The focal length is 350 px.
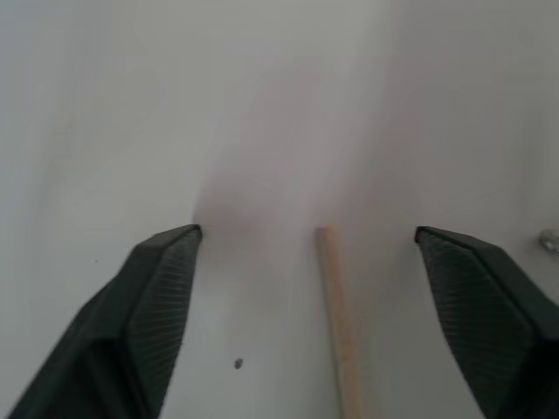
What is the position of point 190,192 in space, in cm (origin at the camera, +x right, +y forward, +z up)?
(-2.7, 10.7, 0.7)

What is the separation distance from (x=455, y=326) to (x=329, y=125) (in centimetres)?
6.6

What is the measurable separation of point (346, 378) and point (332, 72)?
94 millimetres

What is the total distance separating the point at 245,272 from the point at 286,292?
14 millimetres

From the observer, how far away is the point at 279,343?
0.106m

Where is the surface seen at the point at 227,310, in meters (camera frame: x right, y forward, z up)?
(-0.016, 0.106, -0.030)

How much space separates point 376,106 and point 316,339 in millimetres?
75

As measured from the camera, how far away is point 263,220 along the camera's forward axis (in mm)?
107

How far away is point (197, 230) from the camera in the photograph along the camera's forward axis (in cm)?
10.2

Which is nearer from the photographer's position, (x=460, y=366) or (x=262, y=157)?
(x=460, y=366)

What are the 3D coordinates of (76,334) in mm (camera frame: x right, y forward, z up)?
(-36, 60, -21)

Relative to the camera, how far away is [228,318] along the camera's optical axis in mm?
106

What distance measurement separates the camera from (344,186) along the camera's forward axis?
0.108 meters

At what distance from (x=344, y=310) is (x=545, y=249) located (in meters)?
0.067

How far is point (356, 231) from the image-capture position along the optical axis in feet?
0.351

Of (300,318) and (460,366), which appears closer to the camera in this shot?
(460,366)

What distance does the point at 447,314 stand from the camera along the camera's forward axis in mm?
82

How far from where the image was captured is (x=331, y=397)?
0.343ft

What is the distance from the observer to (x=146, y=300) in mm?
64

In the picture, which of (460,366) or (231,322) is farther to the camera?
(231,322)
